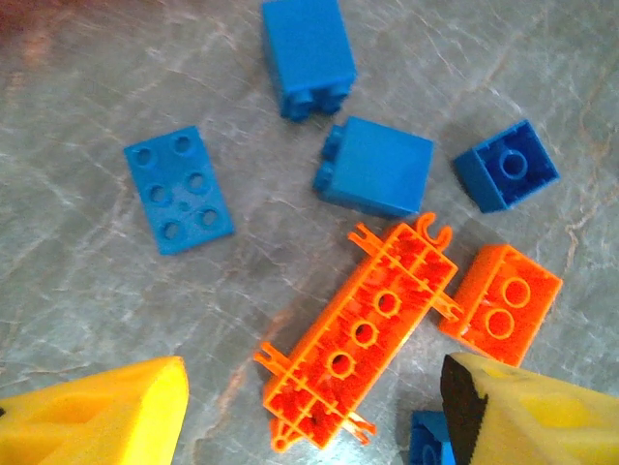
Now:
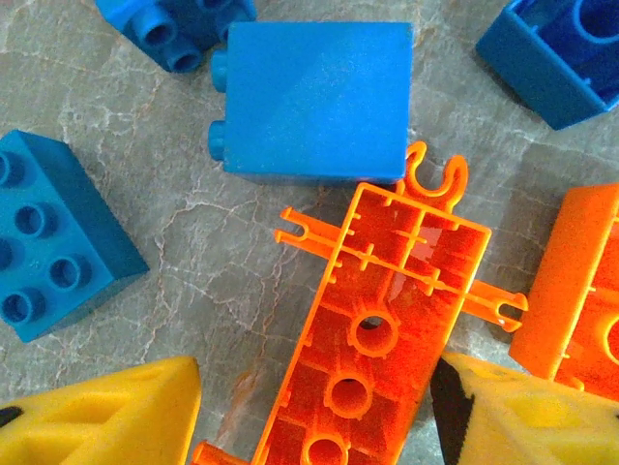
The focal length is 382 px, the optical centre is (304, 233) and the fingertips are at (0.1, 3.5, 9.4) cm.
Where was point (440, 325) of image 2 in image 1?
[419, 308]
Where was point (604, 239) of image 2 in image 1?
[493, 275]
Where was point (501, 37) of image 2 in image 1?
[467, 159]
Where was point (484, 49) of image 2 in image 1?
[457, 163]
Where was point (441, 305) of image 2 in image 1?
[422, 298]
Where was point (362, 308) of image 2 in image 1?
[383, 288]
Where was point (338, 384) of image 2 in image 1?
[360, 325]
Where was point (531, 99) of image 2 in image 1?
[474, 194]
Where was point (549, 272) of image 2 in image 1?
[465, 289]
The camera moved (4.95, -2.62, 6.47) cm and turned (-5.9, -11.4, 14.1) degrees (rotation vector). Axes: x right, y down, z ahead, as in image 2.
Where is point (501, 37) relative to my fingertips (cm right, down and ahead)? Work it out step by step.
Match in image 1: (467, 159)
Lens distortion: small
Without the rotation = (467, 159) rotated by (5.9, 11.4, -14.1) degrees = (540, 53)
Shift in x = 540 - 501 = 39 px
Pixels from centre = 540 - 304 = 236 px
Depth = (focal length × move right - pixels from centre × move ahead) / shift = (382 × 4.95 - 236 × 6.47) / 39 = (1890.9 - 1526.92) / 39 = 363.98 / 39 = 9.3 cm
Right of the camera = (x - centre x) × depth / focal length = (501 - 304) × 9.3 / 382 = 4.8 cm
Down from the camera = (y - centre y) × depth / focal length = (37 - 233) × 9.3 / 382 = -4.8 cm
From the fingertips = (right, down, depth) - fingertips = (4.8, -4.8, 9.3) - (0.1, 3.5, 9.4) = (4.7, -8.3, -0.1) cm
If I closed now, would that point be between the fingertips? no
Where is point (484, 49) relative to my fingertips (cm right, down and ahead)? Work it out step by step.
Match in image 1: (457, 163)
Lens distortion: small
Without the rotation = (457, 163) rotated by (5.9, 11.4, -14.1) degrees = (529, 61)
Shift in x = 529 - 484 = 45 px
Pixels from centre = 529 - 304 = 225 px
Depth = (focal length × move right - pixels from centre × move ahead) / shift = (382 × 4.95 - 225 × 6.47) / 45 = (1890.9 - 1455.75) / 45 = 435.15 / 45 = 9.7 cm
Right of the camera = (x - centre x) × depth / focal length = (484 - 304) × 9.7 / 382 = 4.6 cm
Down from the camera = (y - centre y) × depth / focal length = (49 - 233) × 9.7 / 382 = -4.7 cm
From the fingertips = (right, down, depth) - fingertips = (4.6, -4.7, 9.7) - (0.1, 3.5, 9.4) = (4.5, -8.2, 0.3) cm
If I closed now, would that point be between the fingertips? no
